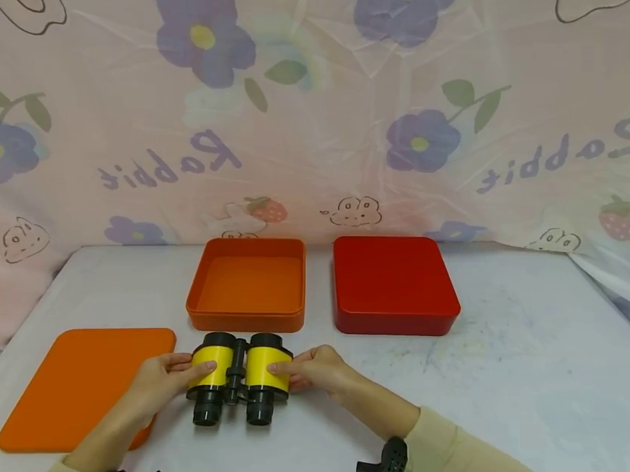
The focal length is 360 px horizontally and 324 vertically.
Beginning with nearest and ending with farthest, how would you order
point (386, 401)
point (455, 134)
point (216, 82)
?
point (386, 401) < point (216, 82) < point (455, 134)

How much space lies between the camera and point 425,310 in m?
0.552

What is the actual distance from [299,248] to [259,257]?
73 millimetres

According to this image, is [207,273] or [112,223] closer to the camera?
[207,273]

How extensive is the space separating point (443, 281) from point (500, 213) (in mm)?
189

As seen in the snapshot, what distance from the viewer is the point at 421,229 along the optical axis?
2.163 feet

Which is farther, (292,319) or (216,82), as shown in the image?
(292,319)

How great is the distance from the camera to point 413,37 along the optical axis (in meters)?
0.393

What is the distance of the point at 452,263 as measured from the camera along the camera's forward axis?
713mm

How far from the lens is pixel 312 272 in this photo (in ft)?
2.142

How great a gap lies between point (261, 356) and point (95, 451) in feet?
0.666

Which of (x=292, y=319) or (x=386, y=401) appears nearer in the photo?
(x=386, y=401)

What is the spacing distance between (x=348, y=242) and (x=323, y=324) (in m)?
0.163

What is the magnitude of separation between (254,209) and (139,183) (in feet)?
0.640

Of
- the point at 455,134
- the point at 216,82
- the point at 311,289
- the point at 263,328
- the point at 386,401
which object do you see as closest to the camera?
the point at 386,401

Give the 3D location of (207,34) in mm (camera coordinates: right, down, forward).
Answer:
(-121, -252, 393)

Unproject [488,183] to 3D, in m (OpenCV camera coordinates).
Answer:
(0.274, -0.092, 0.575)

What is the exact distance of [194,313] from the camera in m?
0.546

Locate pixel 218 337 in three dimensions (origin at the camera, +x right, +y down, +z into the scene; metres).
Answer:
(-0.137, 0.159, 0.495)

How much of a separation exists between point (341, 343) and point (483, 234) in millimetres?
375

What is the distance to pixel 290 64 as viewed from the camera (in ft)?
1.351

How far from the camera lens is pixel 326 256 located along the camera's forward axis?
67.7cm

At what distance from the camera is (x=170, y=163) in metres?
0.535
